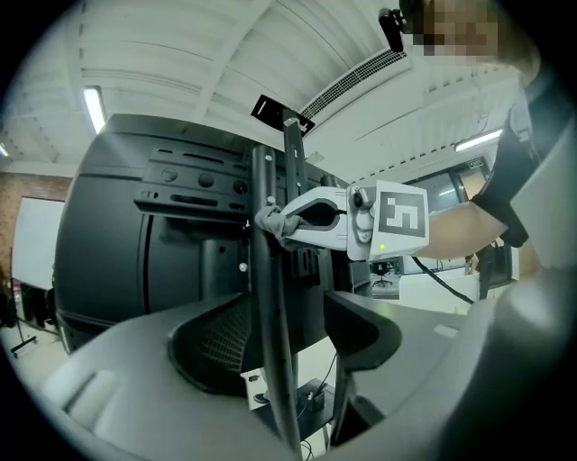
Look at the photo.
Point <370, 120> — depth?
1.148 m
Distance of point <318, 191> from the lens?
0.191 m
Compare the depth of point <191, 130> and point <257, 237>. Which is farther?
Point <191, 130>
So how far away from us is point <246, 124> in this picture?
1.462 m
Looking at this photo, what's the depth of point <322, 125>?
1.282 m
